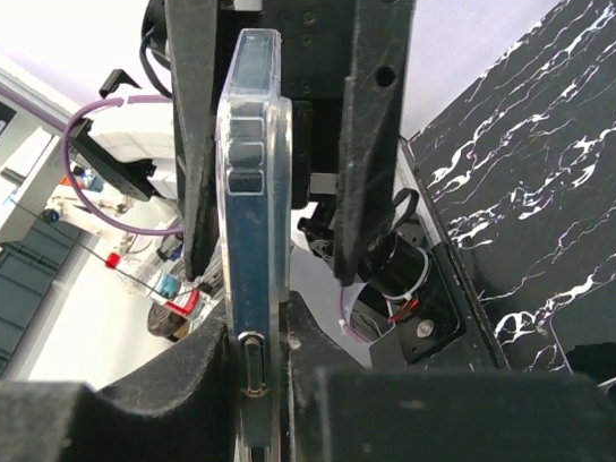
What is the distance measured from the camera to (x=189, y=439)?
0.208 feet

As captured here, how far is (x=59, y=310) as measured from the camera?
7.713ft

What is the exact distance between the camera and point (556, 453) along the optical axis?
31mm

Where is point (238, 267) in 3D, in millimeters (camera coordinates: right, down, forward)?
(-13, 7, 91)

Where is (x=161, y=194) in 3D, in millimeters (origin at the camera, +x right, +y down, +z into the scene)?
(-169, -42, 558)

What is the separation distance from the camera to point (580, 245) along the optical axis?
1.353ft

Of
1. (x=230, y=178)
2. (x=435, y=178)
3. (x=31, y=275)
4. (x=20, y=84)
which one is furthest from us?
(x=31, y=275)

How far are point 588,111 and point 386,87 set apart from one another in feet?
1.297

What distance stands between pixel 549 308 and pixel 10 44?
74.7 centimetres

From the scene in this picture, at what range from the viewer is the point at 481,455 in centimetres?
3.0

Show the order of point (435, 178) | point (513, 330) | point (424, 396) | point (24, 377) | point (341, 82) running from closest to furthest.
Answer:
point (424, 396) < point (341, 82) < point (513, 330) < point (435, 178) < point (24, 377)

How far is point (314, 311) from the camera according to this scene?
68.0 cm

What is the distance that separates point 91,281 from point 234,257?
257.2cm

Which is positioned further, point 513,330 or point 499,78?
point 499,78

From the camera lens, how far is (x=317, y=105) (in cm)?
22.0

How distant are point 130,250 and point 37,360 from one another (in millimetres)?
1161

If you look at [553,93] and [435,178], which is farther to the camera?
[435,178]

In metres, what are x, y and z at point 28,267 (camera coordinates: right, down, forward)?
(-1.416, 0.187, 2.412)

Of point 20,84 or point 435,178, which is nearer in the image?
point 435,178

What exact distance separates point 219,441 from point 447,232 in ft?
1.619

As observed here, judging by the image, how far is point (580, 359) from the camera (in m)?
0.353

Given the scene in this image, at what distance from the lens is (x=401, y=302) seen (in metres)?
0.534

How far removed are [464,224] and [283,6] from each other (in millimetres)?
389
